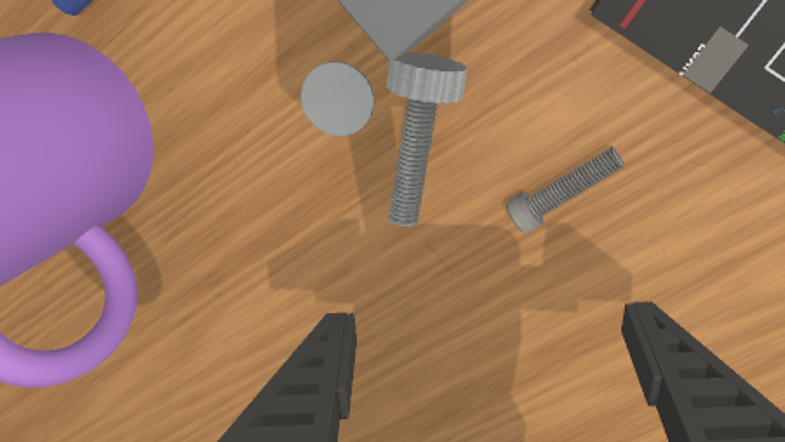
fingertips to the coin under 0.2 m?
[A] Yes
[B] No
[A]
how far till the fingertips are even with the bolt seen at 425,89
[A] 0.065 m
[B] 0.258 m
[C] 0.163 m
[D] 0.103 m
[A]
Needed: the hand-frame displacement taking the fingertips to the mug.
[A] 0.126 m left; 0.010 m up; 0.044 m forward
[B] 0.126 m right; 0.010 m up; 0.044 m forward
[A]
